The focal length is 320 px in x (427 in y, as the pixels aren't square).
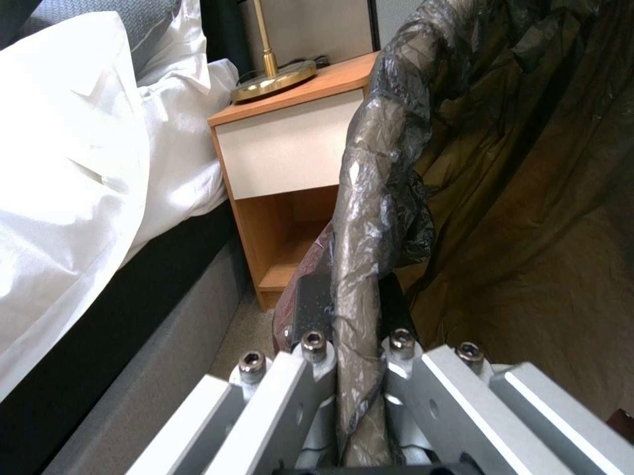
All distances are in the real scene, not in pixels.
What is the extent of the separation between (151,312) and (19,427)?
0.253 meters

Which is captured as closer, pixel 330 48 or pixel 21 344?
pixel 21 344

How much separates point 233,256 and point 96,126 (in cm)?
52.9

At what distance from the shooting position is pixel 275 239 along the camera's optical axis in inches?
39.54

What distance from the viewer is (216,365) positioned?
2.747 ft

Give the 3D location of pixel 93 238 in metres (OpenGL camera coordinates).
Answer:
(-0.317, 0.002, -0.458)

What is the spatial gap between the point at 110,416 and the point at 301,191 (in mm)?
708

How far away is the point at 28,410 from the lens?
47.4 cm

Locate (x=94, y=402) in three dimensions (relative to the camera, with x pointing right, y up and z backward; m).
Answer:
(-0.403, -0.221, -0.584)

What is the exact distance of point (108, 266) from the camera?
47.8cm

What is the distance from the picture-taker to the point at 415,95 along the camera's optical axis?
0.136 metres

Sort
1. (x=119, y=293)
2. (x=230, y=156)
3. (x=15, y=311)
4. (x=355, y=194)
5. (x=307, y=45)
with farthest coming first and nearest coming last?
(x=307, y=45), (x=230, y=156), (x=119, y=293), (x=15, y=311), (x=355, y=194)

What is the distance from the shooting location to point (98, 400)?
1.943 ft

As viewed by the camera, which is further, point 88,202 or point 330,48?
point 330,48

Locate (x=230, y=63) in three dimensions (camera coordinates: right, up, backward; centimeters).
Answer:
(-24.0, 37.8, -91.1)

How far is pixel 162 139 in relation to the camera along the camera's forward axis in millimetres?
654

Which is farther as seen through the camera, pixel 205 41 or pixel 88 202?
pixel 205 41

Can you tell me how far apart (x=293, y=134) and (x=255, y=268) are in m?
0.324

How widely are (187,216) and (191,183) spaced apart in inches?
2.39

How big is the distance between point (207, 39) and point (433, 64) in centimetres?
90.9

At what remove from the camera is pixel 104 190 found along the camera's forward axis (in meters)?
0.465

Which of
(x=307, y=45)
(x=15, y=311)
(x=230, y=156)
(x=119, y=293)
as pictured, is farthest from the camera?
(x=307, y=45)

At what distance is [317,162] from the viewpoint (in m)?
0.718
